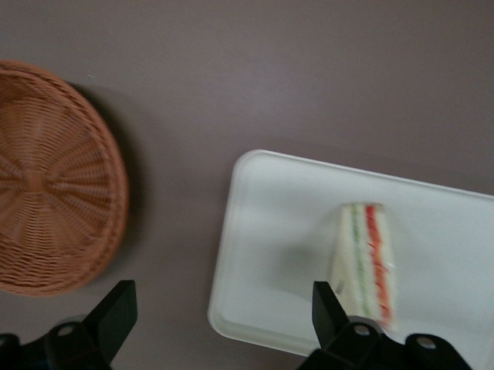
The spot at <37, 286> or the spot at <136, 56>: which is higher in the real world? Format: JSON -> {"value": "spot at <37, 286>"}
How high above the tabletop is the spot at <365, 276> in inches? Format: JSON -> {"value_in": 2.8}
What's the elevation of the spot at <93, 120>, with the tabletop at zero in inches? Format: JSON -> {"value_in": 2.3}
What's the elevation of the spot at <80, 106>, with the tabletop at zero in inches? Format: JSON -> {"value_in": 2.1}
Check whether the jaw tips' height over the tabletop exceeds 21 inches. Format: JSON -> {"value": false}
